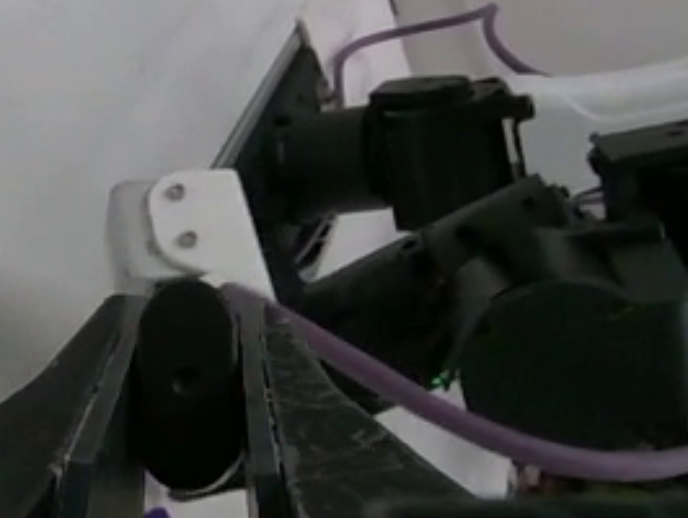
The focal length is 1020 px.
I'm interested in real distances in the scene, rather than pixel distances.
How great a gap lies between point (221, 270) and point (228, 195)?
3.1 centimetres

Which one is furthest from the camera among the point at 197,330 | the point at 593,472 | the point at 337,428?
the point at 593,472

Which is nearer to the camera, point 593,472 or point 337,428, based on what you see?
point 337,428

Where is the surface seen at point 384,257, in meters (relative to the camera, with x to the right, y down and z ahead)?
(0.014, -0.001, 0.375)

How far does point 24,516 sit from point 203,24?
496 mm

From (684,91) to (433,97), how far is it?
123 millimetres

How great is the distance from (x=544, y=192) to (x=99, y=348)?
266 mm

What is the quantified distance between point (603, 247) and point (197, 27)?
0.961 ft

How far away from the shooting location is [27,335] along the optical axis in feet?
1.243

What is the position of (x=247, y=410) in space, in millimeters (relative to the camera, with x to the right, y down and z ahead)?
(-10, 15, 102)

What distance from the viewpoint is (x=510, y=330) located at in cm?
29.3

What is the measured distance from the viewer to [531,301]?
0.292m

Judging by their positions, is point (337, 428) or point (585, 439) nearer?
point (337, 428)

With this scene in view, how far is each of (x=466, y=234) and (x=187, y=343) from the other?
0.808ft

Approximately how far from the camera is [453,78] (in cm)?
55.2

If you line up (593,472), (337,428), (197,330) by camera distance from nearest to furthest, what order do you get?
(337,428), (197,330), (593,472)

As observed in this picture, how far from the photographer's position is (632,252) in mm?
315

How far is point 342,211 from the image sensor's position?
59.3cm

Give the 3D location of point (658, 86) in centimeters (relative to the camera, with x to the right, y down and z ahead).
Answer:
(15.6, -8.7, 52.1)

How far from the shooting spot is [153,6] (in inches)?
19.37

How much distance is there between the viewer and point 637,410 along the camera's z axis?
297 millimetres

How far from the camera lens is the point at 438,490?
82 mm
